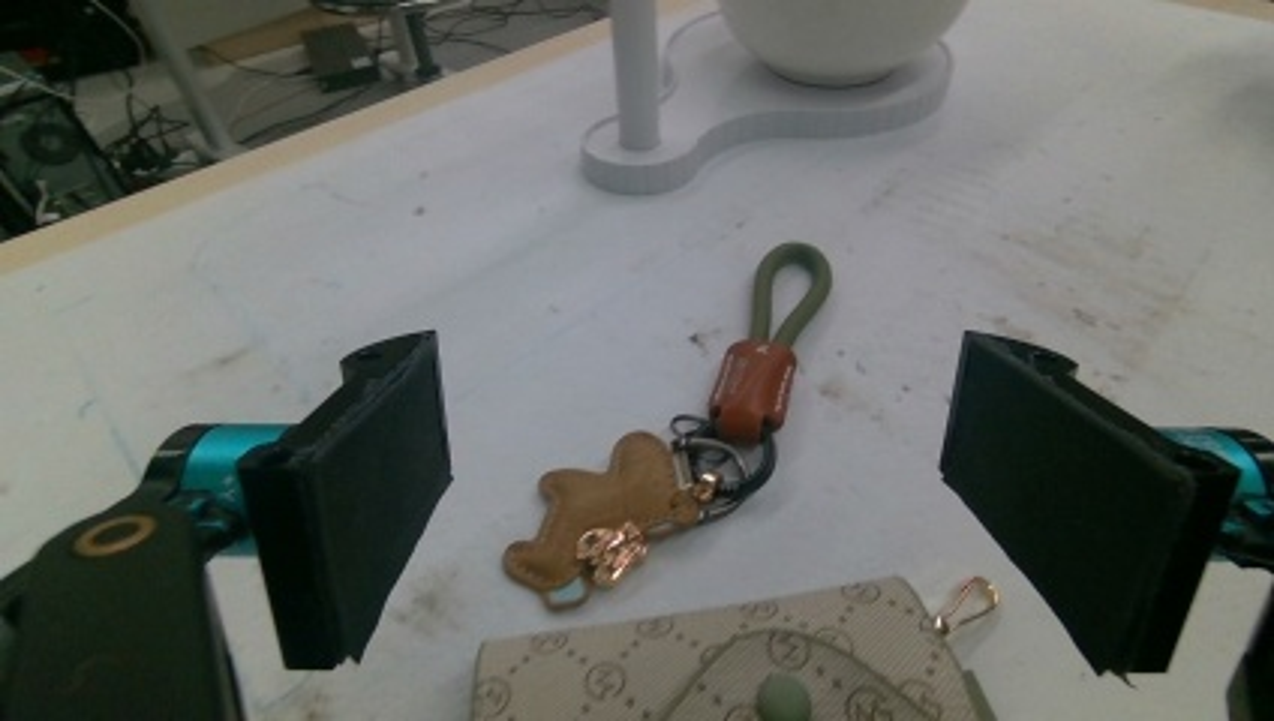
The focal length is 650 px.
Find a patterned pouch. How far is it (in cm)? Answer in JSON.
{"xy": [737, 668], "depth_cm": 12.9}
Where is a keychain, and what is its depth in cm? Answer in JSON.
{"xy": [686, 452], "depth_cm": 20.1}
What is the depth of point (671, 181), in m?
0.311
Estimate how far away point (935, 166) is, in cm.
32.2
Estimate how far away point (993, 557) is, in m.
0.179
